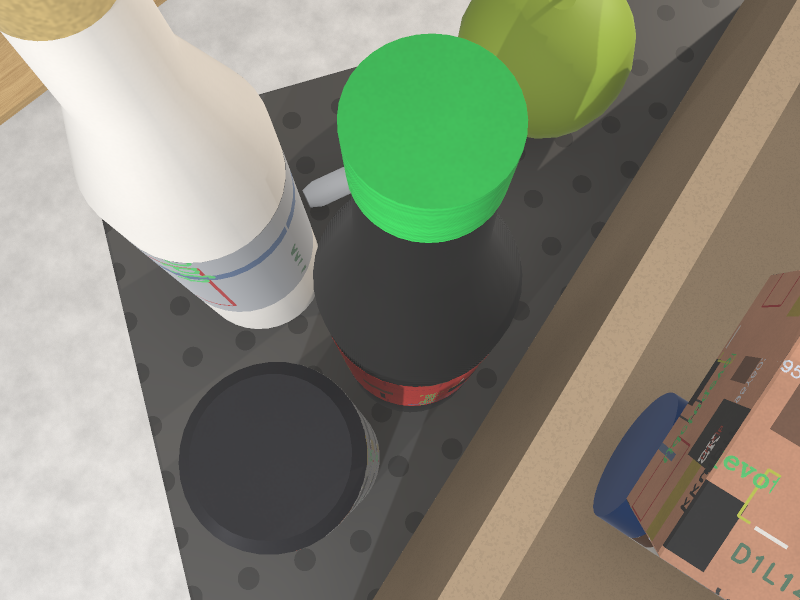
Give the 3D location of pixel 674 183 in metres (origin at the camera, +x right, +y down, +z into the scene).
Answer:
(0.076, -0.032, 0.194)

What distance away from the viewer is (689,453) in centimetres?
22.5

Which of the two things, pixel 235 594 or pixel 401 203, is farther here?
pixel 235 594

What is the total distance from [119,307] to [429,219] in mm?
1216

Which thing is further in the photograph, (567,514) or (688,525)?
(567,514)

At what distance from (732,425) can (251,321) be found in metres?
0.20

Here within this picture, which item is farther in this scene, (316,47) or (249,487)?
(316,47)

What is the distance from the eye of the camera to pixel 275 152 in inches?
8.38

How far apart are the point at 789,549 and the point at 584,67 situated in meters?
0.20

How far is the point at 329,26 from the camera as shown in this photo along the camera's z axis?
1.35 metres

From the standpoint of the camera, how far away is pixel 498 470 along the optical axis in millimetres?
181

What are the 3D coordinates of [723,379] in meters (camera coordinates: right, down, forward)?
(0.110, 0.027, 0.237)

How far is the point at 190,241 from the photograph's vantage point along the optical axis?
0.673 feet

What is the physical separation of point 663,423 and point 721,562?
3.37 inches

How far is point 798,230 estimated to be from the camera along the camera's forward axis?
1.132 feet

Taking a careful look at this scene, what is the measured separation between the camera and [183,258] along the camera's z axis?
220 mm

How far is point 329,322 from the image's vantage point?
7.62 inches
